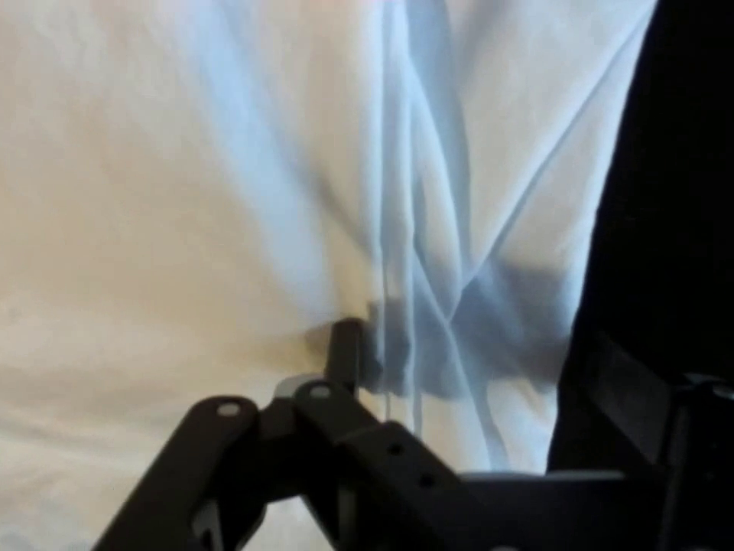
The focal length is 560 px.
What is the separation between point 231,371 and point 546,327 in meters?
0.095

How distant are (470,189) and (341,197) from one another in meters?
0.034

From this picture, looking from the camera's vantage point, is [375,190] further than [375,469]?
Yes

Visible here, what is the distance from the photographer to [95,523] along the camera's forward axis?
20.4cm

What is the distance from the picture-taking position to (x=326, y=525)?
0.372 ft

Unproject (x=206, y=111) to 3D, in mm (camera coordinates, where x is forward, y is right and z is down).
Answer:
(145, -41, -42)

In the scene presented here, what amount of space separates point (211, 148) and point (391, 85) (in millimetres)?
50

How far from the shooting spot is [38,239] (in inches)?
6.63

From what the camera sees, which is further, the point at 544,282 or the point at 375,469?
the point at 544,282

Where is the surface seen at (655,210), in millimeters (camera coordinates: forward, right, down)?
(146, 75, -17)

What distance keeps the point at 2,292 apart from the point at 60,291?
0.066ft

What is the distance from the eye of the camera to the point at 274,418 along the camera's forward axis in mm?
119

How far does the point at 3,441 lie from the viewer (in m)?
0.197

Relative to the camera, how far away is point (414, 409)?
0.552 ft

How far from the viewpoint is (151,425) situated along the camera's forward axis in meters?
0.183

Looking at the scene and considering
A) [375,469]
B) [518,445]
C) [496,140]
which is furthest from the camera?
[518,445]

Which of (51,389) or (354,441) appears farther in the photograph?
(51,389)

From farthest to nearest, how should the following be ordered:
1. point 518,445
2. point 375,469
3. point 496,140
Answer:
point 518,445 → point 496,140 → point 375,469

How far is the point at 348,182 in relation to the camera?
14.6 centimetres

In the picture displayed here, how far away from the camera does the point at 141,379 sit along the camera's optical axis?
178 mm

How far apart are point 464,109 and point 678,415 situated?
8.3cm

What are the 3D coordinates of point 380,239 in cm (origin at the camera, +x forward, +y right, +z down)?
(14.9, 0.4, -1.0)

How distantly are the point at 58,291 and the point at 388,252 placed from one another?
0.105 meters
